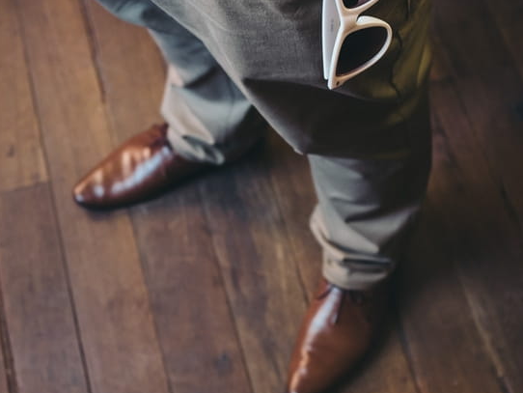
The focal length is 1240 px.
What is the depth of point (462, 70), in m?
1.741
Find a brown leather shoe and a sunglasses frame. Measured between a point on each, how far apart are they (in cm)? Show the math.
Brown leather shoe: pixel (136, 172), depth ≈ 167.7 cm
Sunglasses frame: pixel (351, 14), depth ≈ 97.9 cm
Offset in the image plane ≈ 26.5 cm
Depth offset = 167.7 − 97.9 = 69.8 cm
Distance = √(offset in the image plane² + depth offset²) = √(26.5² + 69.8²) = 74.7 cm
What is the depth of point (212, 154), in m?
1.640
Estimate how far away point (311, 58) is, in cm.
105.3
